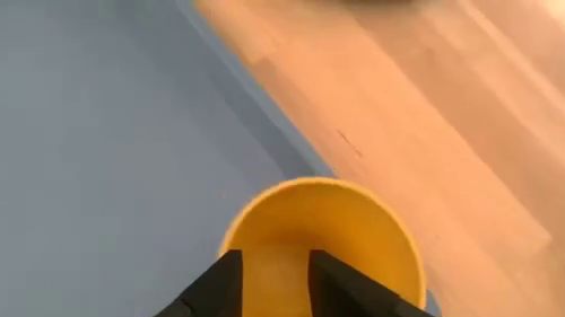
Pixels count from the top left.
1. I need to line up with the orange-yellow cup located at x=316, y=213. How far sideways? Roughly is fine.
right: 2cm
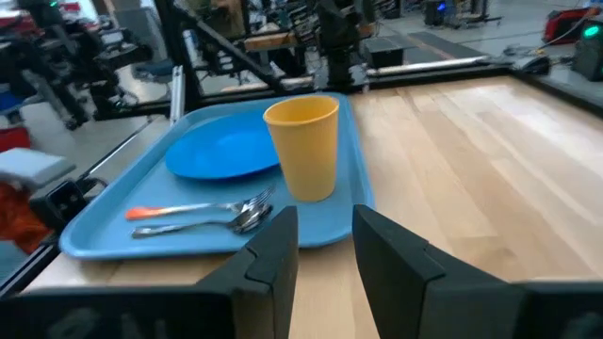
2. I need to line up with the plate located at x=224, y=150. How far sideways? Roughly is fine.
left: 14cm
